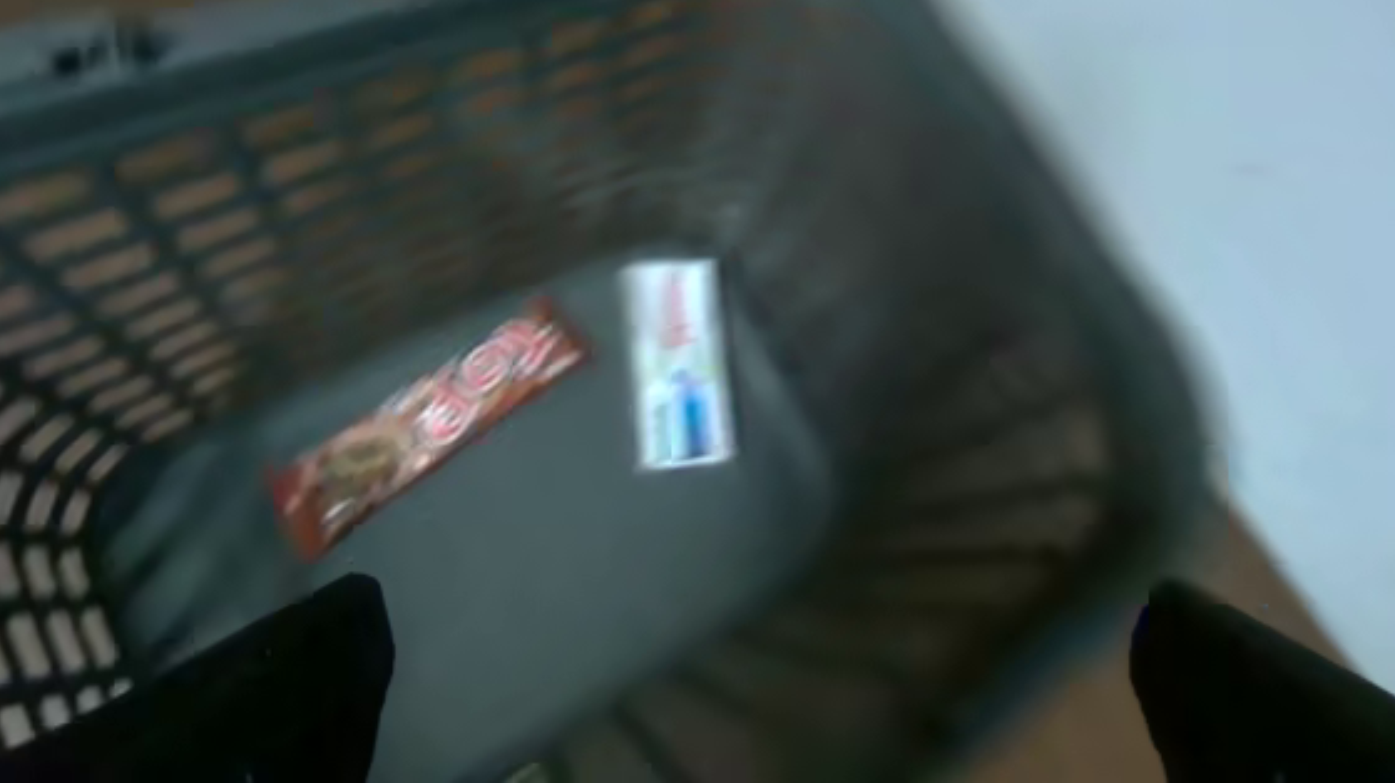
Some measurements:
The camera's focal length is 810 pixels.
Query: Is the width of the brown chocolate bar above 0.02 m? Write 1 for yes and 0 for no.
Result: 1
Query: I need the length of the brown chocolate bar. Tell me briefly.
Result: 0.176 m end to end.
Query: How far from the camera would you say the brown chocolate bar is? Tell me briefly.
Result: Looks like 0.415 m.
